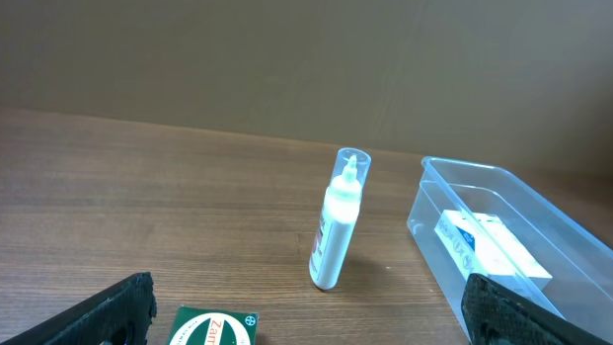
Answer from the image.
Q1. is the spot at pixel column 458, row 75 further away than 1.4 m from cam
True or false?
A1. False.

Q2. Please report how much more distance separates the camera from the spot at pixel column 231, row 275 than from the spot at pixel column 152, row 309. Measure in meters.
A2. 0.212 m.

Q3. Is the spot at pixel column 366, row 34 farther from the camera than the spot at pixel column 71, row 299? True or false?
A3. True.

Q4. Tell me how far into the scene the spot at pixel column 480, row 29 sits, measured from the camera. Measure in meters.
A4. 0.553 m.

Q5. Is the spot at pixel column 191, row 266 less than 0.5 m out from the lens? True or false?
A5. True.

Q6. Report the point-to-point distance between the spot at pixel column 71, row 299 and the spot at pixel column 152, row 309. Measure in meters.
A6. 0.225 m.

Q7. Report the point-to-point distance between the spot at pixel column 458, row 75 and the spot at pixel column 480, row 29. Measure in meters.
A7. 0.083 m.

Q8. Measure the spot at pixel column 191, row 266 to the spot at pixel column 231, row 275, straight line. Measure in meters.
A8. 0.039 m.

